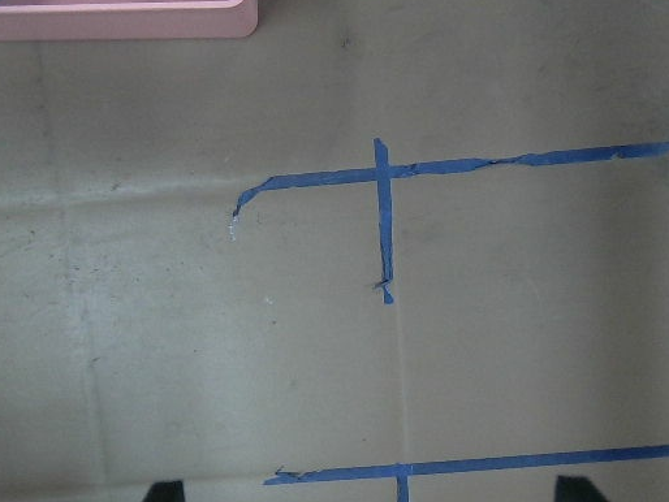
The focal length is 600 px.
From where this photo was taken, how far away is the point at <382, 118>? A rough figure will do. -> about 46cm
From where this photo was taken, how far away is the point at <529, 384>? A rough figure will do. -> about 48cm
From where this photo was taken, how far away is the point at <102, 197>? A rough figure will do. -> about 47cm
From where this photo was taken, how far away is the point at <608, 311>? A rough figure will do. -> about 48cm
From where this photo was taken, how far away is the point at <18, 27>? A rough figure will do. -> about 41cm
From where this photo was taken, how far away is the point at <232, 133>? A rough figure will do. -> about 47cm
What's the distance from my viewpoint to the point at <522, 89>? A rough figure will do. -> about 46cm
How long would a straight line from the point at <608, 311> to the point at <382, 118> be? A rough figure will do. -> about 23cm
